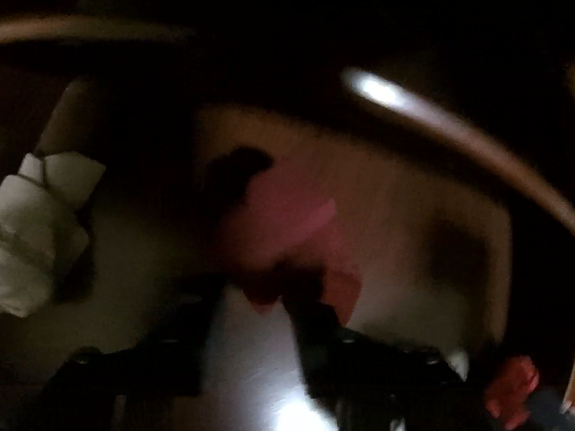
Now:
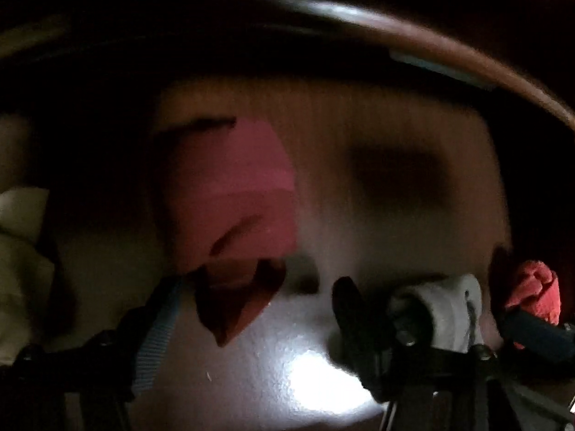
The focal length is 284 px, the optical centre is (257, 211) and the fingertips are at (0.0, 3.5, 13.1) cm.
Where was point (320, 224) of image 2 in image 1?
[359, 268]
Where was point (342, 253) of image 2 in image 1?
[369, 300]
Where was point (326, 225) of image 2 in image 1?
[364, 271]
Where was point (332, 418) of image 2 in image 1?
out of view
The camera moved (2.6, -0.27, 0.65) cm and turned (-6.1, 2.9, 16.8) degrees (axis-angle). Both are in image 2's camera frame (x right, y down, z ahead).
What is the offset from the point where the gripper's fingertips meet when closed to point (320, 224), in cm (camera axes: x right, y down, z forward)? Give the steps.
Match in image 1: (359, 268)
Lens distortion: too large to triangulate
Estimated depth ≈ 15.9 cm
Right of the camera = (x − centre x) × depth ÷ focal length = (320 − 257) × 15.9 ÷ 284 = 3.5 cm
Down from the camera = (y − centre y) × depth ÷ focal length = (224 − 211) × 15.9 ÷ 284 = 0.7 cm
From the fingertips = (right, down, depth) − fingertips = (3.5, 0.7, 15.9) − (0.0, 3.5, 13.1) = (3.5, -2.8, 2.8) cm
If I closed now, would that point be between the fingertips? no
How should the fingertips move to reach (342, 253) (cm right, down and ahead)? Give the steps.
Match in image 1: (369, 300)
Lens distortion: too large to triangulate
Estimated depth ≈ 15.9 cm
Right of the camera ≈ 4.9 cm
Down from the camera ≈ 2.5 cm
From the fingertips = (right, down, depth) − fingertips = (4.9, 2.5, 15.9) − (0.0, 3.5, 13.1) = (4.9, -1.0, 2.8) cm
If I closed now, would that point be between the fingertips? no
